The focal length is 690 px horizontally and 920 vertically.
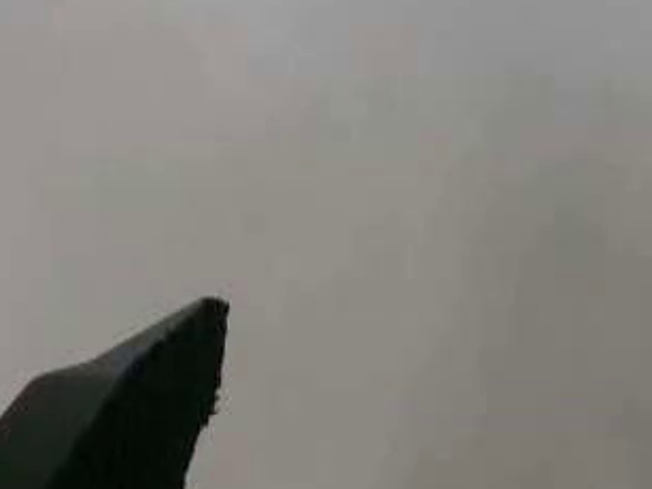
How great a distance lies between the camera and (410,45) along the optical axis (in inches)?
17.73

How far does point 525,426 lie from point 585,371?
0.054 m

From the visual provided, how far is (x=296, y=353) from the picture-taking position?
525 millimetres

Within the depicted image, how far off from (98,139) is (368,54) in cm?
20.1

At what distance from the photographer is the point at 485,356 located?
18.98 inches

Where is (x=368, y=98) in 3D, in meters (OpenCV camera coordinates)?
(0.030, -0.071, 0.466)

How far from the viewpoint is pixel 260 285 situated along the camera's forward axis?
52.1 centimetres

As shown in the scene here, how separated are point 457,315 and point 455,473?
0.096 m

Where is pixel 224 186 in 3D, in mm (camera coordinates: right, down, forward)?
(-68, -30, 510)

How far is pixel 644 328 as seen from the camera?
0.444 metres

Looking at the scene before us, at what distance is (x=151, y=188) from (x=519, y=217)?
0.851ft

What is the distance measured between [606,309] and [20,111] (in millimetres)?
423

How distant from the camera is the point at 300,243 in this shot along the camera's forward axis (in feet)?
1.652

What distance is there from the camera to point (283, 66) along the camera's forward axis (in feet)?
1.568

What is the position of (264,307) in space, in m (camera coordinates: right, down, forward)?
(-0.042, 0.035, 0.523)

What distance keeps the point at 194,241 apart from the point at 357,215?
4.82 inches

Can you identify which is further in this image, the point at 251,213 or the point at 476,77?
the point at 251,213

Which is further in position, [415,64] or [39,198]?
[39,198]

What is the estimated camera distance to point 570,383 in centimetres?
46.8

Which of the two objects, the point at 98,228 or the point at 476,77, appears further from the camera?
the point at 98,228

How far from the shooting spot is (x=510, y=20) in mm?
428
